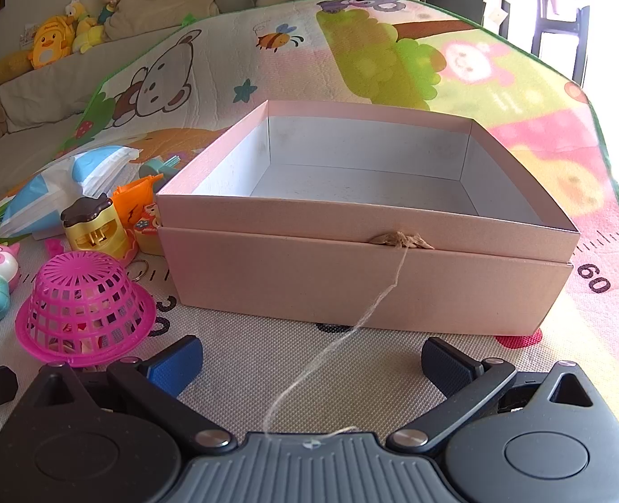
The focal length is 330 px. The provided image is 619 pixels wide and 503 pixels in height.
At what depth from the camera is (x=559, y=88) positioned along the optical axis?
32.4 cm

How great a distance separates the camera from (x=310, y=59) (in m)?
0.45

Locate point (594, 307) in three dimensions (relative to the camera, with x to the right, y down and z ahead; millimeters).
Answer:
(197, 37, 166)

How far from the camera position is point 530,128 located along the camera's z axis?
0.32m

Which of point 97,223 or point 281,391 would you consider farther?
point 97,223

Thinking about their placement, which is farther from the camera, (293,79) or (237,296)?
(293,79)

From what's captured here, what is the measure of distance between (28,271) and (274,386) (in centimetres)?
22.0

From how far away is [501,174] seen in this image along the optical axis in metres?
0.21

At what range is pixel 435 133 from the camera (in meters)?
0.28

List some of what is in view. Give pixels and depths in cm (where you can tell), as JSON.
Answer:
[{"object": "orange toy", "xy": [136, 201], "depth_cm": 22.0}, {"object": "open pink box", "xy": [370, 236], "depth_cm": 13.4}, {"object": "strainer", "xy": [84, 310], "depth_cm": 12.3}, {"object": "loose string", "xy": [352, 329]}]

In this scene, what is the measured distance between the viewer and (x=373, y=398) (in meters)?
0.13

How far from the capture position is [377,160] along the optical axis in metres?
0.31

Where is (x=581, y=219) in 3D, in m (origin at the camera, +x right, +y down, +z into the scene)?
(0.253, -0.032, 0.235)

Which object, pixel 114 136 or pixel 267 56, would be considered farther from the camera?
pixel 114 136

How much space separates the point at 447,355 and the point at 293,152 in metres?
0.25

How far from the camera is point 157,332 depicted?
160 mm

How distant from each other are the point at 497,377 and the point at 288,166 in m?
0.28

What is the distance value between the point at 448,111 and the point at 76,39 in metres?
1.50
